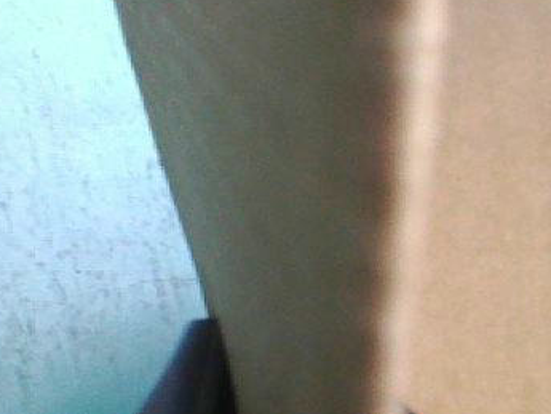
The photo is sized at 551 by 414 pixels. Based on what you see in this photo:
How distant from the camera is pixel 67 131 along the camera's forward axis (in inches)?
15.80

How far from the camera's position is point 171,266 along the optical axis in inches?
15.38

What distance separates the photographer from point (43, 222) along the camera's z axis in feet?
1.244

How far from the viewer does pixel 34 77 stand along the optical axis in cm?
40.7

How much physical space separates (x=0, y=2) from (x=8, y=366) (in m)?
0.194

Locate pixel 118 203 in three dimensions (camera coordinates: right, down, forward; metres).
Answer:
(-0.078, -0.002, 0.395)

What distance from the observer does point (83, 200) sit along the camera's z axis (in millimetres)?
390

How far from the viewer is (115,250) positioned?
385 mm

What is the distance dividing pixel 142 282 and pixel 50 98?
0.357 feet

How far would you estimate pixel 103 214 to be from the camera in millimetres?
390

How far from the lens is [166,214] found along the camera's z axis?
1.312 ft

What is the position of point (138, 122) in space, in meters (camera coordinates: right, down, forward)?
(-0.073, -0.045, 0.417)

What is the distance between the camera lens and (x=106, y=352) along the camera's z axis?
365mm

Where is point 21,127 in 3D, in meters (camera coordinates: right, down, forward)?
(-0.128, -0.040, 0.394)

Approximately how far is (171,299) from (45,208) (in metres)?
0.075

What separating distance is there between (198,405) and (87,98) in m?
0.343
